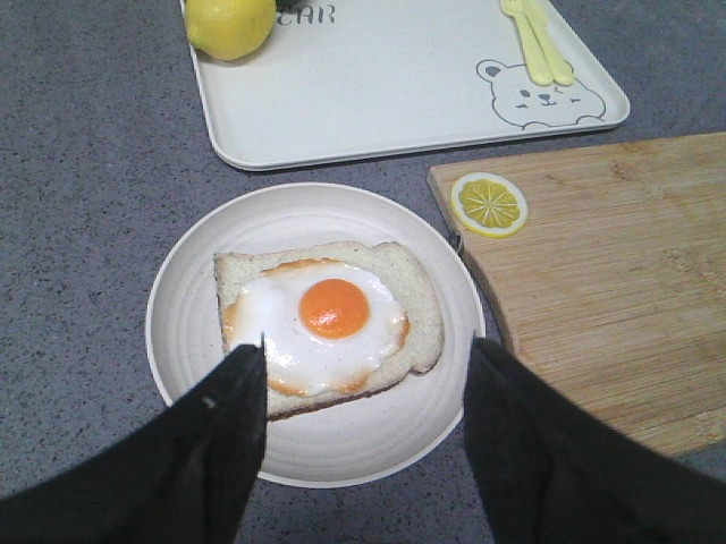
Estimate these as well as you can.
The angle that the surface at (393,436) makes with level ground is 28°.
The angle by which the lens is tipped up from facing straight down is 33°.
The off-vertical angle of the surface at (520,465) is 0°.
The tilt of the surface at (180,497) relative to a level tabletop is 77°.
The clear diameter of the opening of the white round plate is 0.188m.
